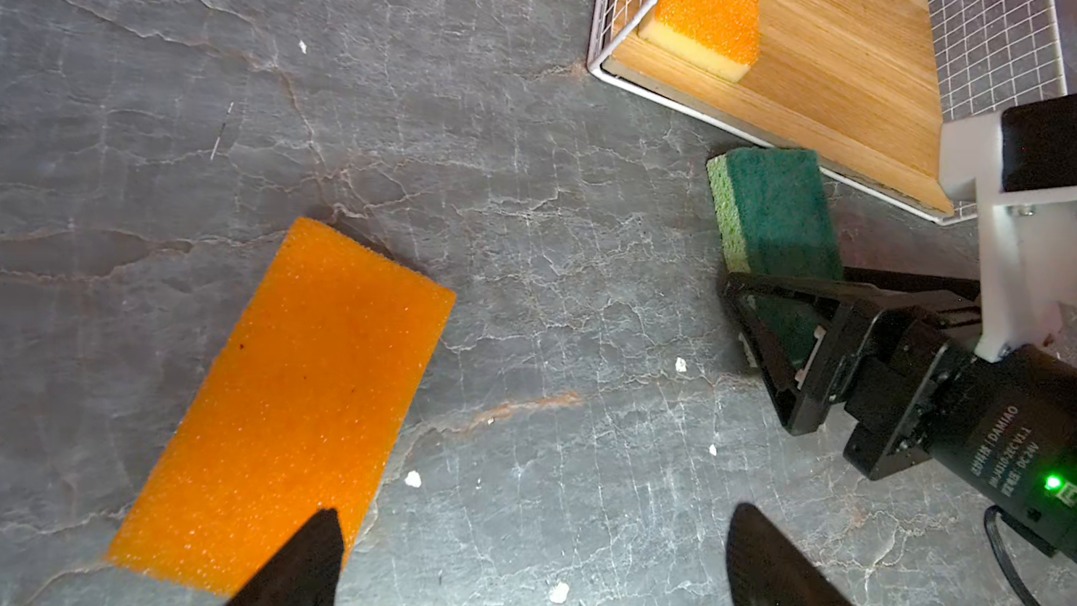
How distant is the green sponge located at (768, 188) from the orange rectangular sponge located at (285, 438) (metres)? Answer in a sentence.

Taking depth into account, the orange rectangular sponge located at (285, 438) and the green sponge located at (768, 188) are 0.267 m apart.

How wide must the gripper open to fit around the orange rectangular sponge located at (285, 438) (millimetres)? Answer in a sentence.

The true width of the orange rectangular sponge located at (285, 438) is 67 mm.

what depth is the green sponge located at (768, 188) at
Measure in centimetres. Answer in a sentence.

The green sponge located at (768, 188) is at a depth of 28.3 cm.

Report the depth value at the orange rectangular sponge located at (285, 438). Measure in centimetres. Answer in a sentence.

The distance from the camera to the orange rectangular sponge located at (285, 438) is 17.0 cm.

